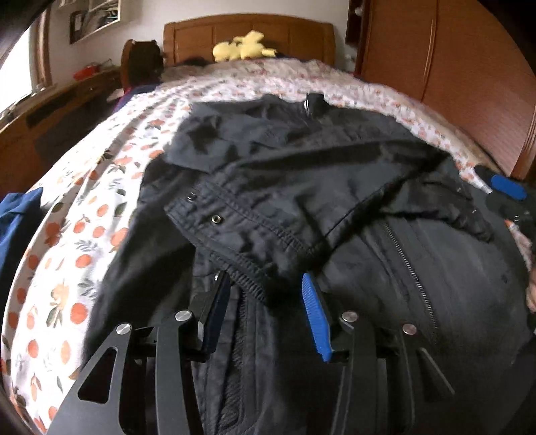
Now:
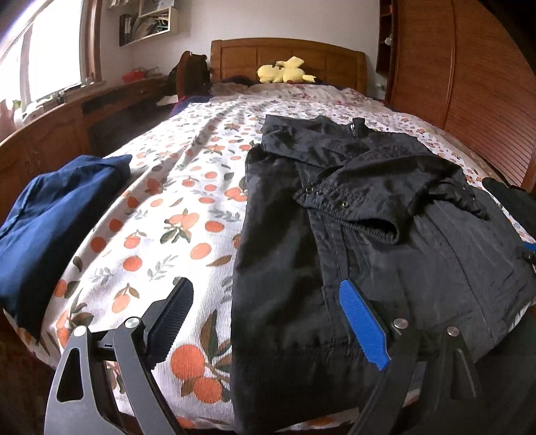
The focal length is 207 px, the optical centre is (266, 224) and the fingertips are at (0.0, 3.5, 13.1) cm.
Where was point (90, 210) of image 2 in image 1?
[5, 277]
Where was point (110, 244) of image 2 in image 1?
[19, 320]
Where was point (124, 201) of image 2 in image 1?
[26, 262]
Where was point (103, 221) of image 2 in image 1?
[12, 292]
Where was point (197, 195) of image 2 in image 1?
[80, 248]
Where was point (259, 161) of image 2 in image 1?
[155, 181]
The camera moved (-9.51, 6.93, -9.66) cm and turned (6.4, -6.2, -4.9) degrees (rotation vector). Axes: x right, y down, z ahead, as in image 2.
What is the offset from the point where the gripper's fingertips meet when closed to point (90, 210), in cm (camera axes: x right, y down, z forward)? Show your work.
Match in image 1: (5, 277)
Lens distortion: too large to triangulate
Depth ≈ 20.4 cm
Right of the camera ≈ -24.1 cm
Down from the camera ≈ -1.9 cm
From the fingertips = (right, down, depth) - fingertips = (-24.1, -1.9, 20.4) - (0.0, 3.5, 13.1) = (-24.1, -5.4, 7.3) cm
Between the fingers? no
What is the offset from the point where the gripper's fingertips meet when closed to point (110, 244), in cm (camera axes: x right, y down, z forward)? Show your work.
Match in image 1: (19, 320)
Lens distortion: too large to triangulate
Depth ≈ 18.5 cm
Right of the camera ≈ -17.8 cm
Down from the camera ≈ 2.2 cm
From the fingertips = (right, down, depth) - fingertips = (-17.8, 2.2, 18.5) - (0.0, 3.5, 13.1) = (-17.8, -1.3, 5.4) cm
Between the fingers? no
